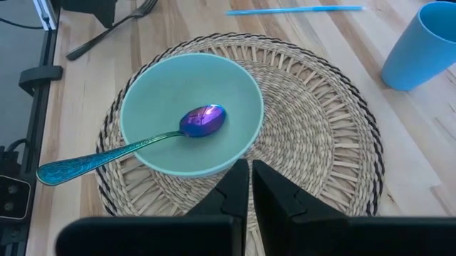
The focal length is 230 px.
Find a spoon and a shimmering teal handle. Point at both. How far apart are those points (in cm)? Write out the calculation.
Spoon: pixel (201, 121), depth ≈ 27.4 cm
Shimmering teal handle: pixel (55, 173), depth ≈ 16.3 cm
Gap in the image plane ≈ 9.9 cm
Depth gap = 27.4 − 16.3 = 11.1 cm
Distance = √(gap in the image plane² + depth gap²) = √(9.9² + 11.1²) = 14.9 cm
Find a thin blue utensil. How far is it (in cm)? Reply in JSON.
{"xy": [258, 11], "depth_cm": 45.1}
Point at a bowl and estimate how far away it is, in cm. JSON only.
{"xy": [194, 80], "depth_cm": 29.2}
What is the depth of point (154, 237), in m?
0.04
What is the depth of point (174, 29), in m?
0.43
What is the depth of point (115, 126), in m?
0.31
